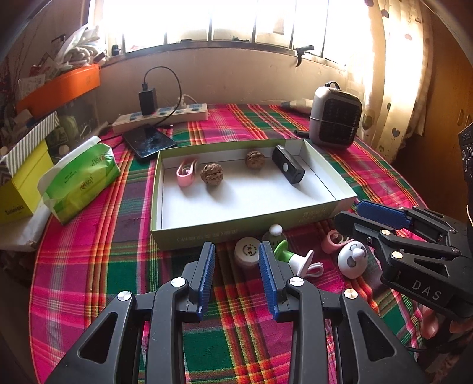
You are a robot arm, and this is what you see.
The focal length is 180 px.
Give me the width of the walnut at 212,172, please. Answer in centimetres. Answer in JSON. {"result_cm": 2.9}
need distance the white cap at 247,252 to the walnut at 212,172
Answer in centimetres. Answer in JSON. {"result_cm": 11.3}
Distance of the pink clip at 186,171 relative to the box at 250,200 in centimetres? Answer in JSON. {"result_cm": 9.4}
